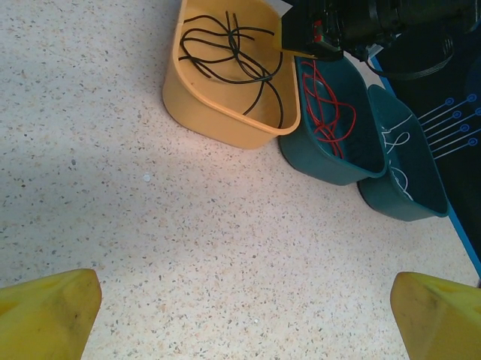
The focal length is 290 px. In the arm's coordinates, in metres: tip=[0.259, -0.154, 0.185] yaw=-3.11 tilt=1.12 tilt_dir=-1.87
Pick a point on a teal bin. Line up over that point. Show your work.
Teal bin: at (316, 160)
Spot straight below the gripper: (116, 324)
Offset right in the image ~ 0.192 m
Offset up in the image ~ 0.196 m
Image right, in the arm's axes = (cos(yaw), sin(yaw)) = (cos(-3.11), sin(-3.11)) = (-1.000, -0.032)
Image up, in the arm's axes = (-sin(yaw), cos(yaw)) = (0.032, -1.000)
Move = offset right * image right + offset up * image up = 0.192 * (-1.000, -0.032) + 0.196 * (0.032, -1.000) = (-0.186, -0.202) m
Goal = tip + move = (0.259, -0.154) + (-0.186, -0.202) = (0.073, -0.356) m
Distance to move = sqrt((-0.186)**2 + (-0.202)**2) = 0.275 m
Lined up to begin with (within 0.02 m)? 0.275 >= 0.02, so no
